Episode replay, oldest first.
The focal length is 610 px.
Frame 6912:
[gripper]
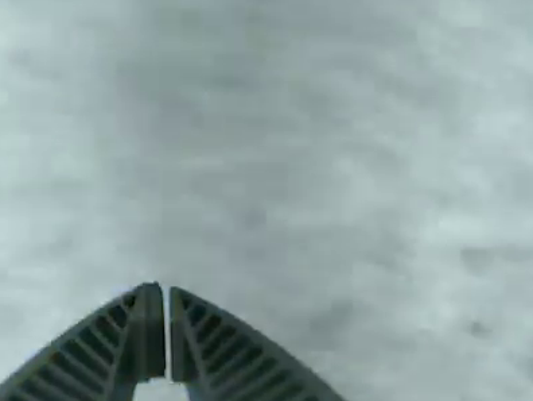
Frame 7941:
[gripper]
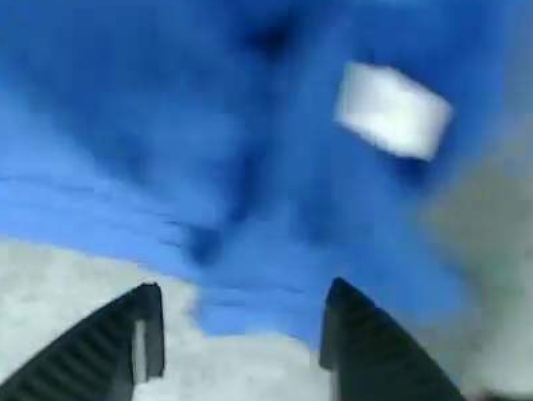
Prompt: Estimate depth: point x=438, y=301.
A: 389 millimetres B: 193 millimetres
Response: B

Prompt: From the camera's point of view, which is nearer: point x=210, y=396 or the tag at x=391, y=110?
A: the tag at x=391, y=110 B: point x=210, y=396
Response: A

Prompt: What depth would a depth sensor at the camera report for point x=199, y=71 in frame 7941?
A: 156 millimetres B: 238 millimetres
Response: A

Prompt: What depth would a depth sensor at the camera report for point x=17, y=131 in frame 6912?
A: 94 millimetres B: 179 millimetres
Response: B

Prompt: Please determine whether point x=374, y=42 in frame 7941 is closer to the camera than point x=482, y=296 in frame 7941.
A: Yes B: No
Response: A

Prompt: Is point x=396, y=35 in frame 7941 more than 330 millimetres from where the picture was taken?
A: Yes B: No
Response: B

